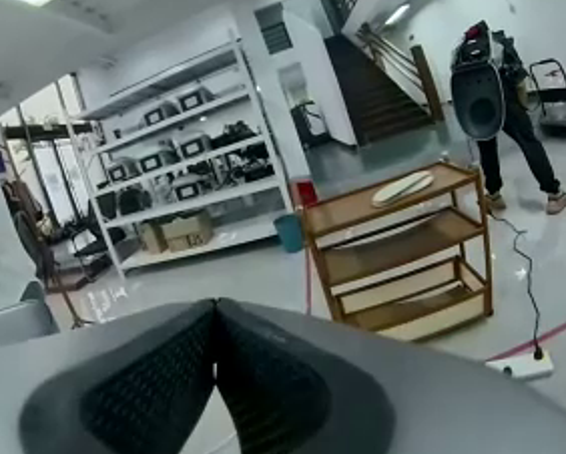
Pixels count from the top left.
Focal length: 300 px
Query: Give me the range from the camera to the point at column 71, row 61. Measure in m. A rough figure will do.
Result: 2.7 meters
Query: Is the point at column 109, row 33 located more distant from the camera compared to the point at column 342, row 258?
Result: Yes
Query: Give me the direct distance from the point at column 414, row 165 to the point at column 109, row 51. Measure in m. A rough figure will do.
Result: 3.6 meters
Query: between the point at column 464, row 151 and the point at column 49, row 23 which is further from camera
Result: The point at column 464, row 151
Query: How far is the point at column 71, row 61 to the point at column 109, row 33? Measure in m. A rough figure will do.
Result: 0.7 meters
